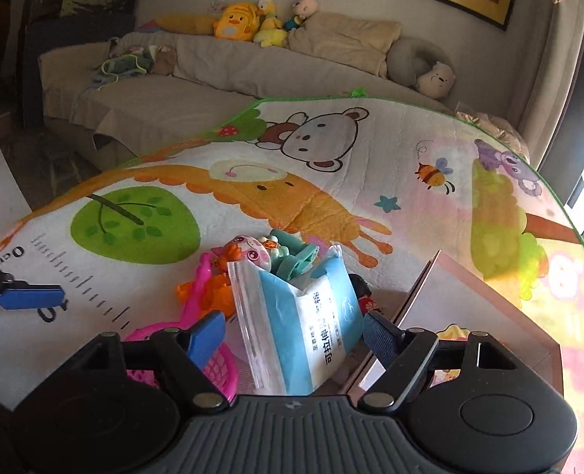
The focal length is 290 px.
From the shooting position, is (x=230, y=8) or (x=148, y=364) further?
(x=230, y=8)

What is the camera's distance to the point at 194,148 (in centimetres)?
56.9

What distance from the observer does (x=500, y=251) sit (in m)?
0.374

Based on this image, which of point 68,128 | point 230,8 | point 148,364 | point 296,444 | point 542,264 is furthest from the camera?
point 230,8

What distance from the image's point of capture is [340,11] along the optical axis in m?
1.088

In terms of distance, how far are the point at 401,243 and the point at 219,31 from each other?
1546 mm

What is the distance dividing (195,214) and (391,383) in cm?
30.3

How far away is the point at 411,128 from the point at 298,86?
0.786 meters

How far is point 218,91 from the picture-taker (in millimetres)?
1270

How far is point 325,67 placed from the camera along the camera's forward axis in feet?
3.523

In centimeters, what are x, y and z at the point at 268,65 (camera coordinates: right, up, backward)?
(-11.2, 79.7, -117.8)

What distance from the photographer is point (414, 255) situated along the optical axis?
1.264ft

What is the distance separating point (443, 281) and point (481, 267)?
0.540ft

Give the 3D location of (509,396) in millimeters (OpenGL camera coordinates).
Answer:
(51, -37, -46)

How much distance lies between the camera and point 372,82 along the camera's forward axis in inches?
40.56

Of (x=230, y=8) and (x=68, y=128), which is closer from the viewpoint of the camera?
(x=68, y=128)

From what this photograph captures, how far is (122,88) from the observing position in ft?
3.370

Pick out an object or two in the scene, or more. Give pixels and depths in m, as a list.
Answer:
- blue-and-white plastic packet (309, 318): 0.165 m
